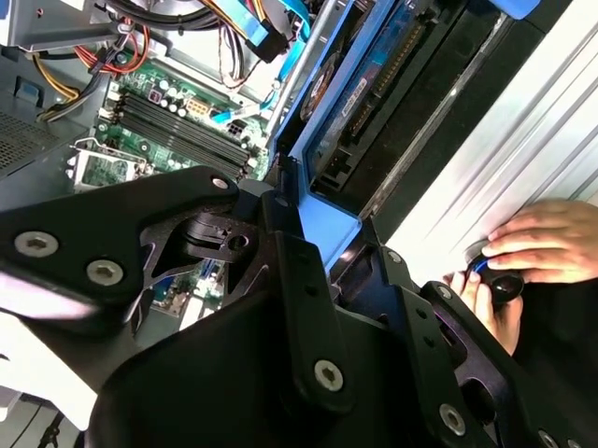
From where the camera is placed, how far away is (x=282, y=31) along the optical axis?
333mm

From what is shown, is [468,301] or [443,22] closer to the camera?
[443,22]

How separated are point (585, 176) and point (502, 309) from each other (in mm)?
178

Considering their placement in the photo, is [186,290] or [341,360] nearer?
[341,360]

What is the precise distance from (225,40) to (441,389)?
316 millimetres

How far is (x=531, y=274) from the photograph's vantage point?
43.4 centimetres

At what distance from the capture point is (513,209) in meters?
0.43

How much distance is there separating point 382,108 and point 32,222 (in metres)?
0.11

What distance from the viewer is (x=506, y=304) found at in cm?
44.3

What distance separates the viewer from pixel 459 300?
0.12 m

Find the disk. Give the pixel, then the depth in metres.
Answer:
[322,201], 0.138 metres

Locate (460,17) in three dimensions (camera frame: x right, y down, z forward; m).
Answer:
(0.053, -0.067, 0.119)

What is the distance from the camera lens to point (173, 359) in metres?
0.06

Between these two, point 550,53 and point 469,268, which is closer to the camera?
point 550,53

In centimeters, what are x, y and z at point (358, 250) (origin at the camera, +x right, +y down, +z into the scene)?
(2.2, 1.0, 13.2)

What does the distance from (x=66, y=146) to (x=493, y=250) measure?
468 mm

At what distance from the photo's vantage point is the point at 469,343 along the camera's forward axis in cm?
10.3

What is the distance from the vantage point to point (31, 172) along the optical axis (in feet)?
1.00
